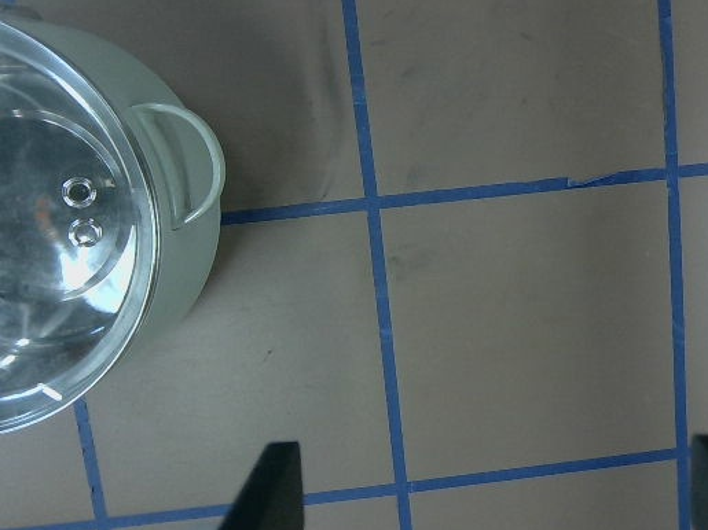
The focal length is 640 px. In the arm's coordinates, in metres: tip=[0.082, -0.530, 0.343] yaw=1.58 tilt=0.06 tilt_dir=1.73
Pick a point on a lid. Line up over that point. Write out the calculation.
Lid: pixel (77, 223)
Going straight down, the gripper lands at: (436, 254)
Gap right in the picture: about -0.249 m
Gap up in the picture: about 0.035 m
Picture right, in the arm's axes = (cos(yaw), sin(yaw)) = (cos(1.58), sin(1.58)) = (-0.009, 1.000)
Picture up, in the arm's axes = (-sin(yaw), cos(yaw)) = (-1.000, -0.009)
Move = gap right * picture right + gap up * picture up = -0.249 * (-0.009, 1.000) + 0.035 * (-1.000, -0.009) = (-0.033, -0.249) m
Goal = tip + move = (0.082, -0.530) + (-0.033, -0.249) = (0.049, -0.779) m
Length of the move = sqrt((-0.033)^2 + (-0.249)^2) = 0.251 m
Lined up before moving (within 0.02 m)? 0.251 >= 0.02, so no
